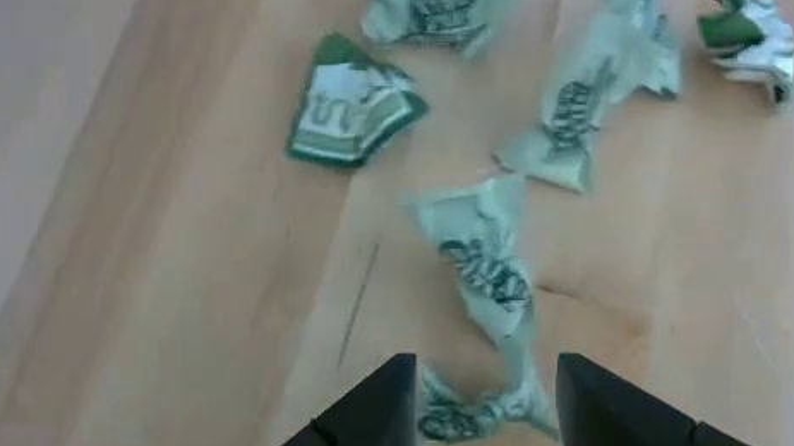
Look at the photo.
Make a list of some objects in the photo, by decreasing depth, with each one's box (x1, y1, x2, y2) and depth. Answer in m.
1. light green candy wrapper: [286, 33, 429, 168]; 0.149 m
2. light green candy wrapper: [403, 175, 557, 443]; 0.132 m

